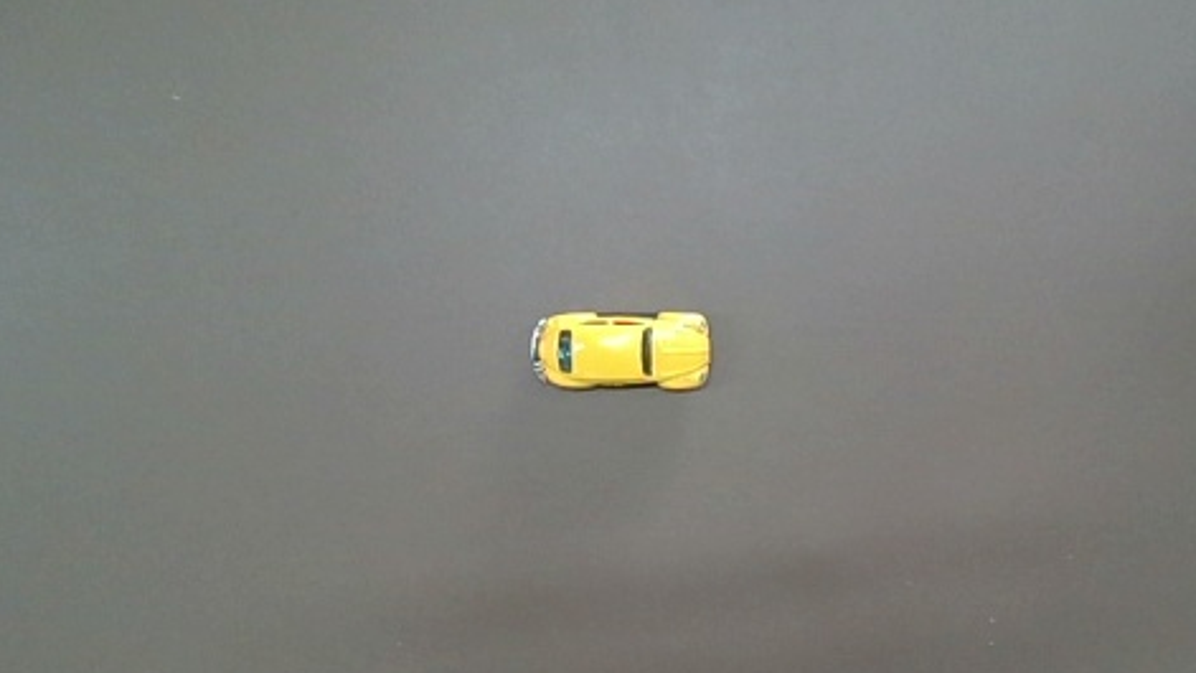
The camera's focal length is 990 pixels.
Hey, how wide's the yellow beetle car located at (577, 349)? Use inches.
roughly 1.8 in

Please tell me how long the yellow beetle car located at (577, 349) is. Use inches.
roughly 4.3 in

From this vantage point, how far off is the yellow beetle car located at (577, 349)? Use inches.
roughly 23.4 in

